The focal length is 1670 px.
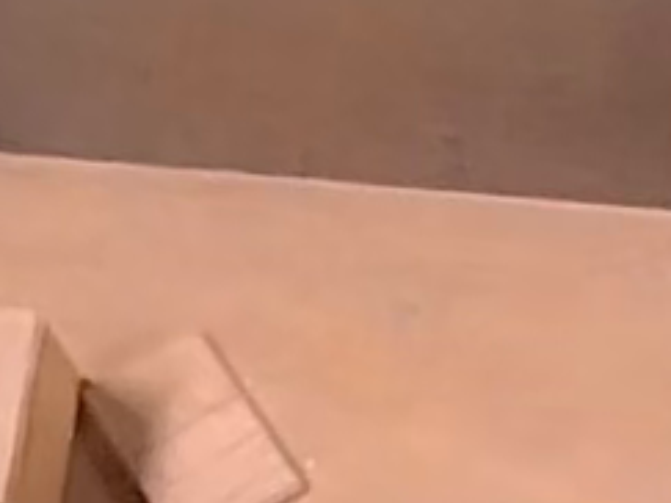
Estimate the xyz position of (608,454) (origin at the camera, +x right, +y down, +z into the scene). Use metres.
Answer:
(0.113, 0.084, 0.686)

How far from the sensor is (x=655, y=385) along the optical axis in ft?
2.273

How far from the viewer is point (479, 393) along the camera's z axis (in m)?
0.714

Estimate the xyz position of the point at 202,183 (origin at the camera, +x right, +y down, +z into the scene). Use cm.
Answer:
(-6.1, -3.2, 80.1)

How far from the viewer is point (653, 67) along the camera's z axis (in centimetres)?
106.7

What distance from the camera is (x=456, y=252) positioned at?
2.451ft

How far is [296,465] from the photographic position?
2.347 feet

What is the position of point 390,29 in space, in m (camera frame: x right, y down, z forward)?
(0.039, -0.153, 1.161)

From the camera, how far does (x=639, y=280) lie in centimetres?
71.5

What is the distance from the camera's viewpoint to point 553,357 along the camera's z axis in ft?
2.336

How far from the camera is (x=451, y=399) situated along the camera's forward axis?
716 mm

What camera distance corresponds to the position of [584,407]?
69.7 centimetres
